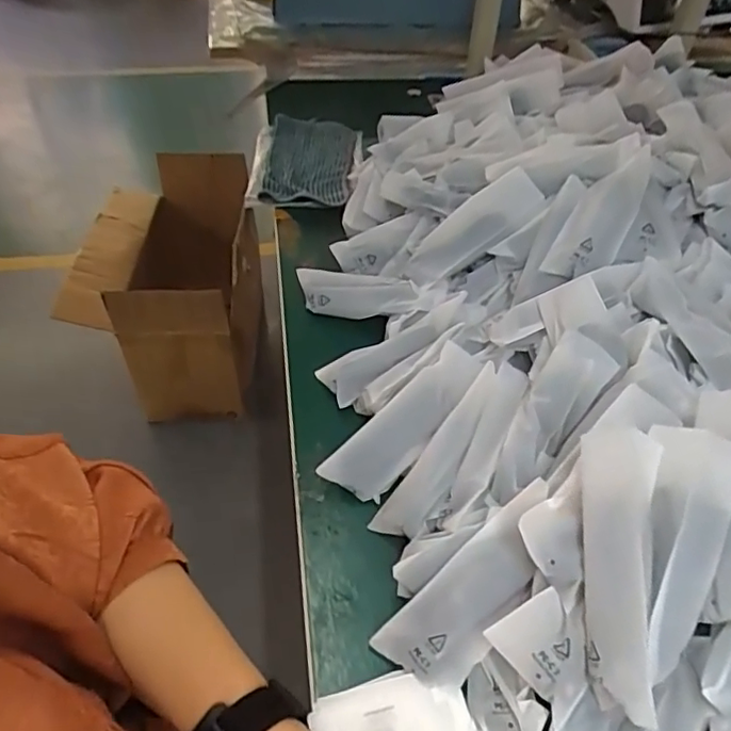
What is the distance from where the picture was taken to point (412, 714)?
0.38 meters

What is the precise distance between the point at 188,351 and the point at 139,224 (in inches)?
20.89

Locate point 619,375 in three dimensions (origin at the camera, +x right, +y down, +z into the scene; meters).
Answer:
(0.193, 0.008, 0.468)

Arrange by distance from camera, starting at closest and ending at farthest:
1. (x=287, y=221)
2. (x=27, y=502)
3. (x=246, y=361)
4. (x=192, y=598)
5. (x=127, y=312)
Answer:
1. (x=27, y=502)
2. (x=192, y=598)
3. (x=287, y=221)
4. (x=127, y=312)
5. (x=246, y=361)

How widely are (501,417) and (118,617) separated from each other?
297 mm

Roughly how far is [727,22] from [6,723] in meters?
1.40

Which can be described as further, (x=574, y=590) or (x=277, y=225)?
(x=277, y=225)

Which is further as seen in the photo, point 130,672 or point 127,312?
point 127,312

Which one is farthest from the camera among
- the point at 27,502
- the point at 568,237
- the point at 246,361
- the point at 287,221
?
the point at 246,361

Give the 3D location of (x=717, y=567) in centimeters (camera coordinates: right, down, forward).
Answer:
(20.7, 11.8, 36.2)

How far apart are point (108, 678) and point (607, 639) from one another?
0.28 m

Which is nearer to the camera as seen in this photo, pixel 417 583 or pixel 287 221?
pixel 417 583

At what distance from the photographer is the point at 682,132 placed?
0.64 m

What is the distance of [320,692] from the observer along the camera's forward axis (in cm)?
38.2

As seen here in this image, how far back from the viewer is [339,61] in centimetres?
108.8

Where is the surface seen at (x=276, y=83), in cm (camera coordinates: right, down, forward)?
(-17.0, -53.7, 117.6)

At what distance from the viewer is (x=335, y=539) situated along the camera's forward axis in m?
0.47

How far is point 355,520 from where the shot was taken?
1.566 ft

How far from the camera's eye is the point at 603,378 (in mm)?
472

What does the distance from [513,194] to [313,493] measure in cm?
33.3

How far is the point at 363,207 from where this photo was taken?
0.72 meters

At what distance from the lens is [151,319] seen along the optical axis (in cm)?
129.6

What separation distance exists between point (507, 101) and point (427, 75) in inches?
14.26
